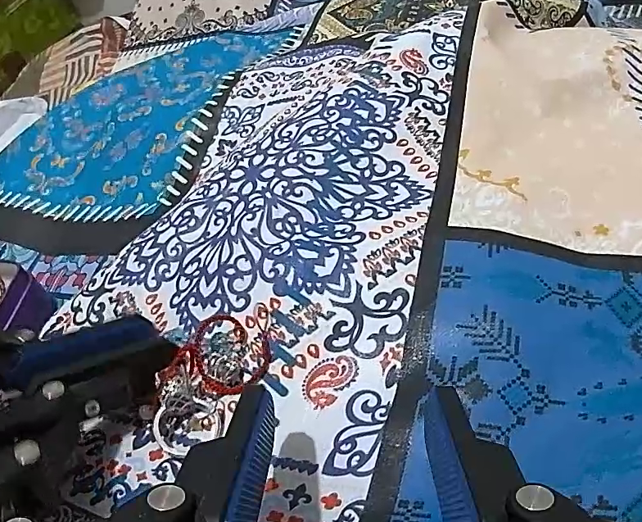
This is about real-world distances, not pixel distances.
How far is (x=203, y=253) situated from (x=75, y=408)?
0.258 ft

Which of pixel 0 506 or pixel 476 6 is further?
pixel 476 6

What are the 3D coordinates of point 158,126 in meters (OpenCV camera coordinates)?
(-0.112, -0.092, 0.327)

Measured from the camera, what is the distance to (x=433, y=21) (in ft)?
0.83

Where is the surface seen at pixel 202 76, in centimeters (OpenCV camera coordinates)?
(-9.4, -14.5, 37.3)

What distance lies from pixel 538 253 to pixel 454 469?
0.313 ft

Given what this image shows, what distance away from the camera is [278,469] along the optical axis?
129mm

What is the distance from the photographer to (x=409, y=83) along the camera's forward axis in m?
0.23

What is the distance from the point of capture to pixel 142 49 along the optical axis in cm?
60.2

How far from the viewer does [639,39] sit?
251 millimetres

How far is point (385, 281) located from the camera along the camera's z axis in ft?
0.53

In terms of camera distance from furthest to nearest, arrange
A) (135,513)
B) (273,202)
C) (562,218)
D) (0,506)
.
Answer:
(273,202) → (562,218) → (0,506) → (135,513)

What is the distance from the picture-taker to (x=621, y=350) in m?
0.13

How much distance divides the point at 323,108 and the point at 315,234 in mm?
70

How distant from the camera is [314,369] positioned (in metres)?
0.15

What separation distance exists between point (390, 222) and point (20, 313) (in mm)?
195

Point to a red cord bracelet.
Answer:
[228, 360]

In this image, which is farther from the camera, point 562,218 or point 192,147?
point 192,147
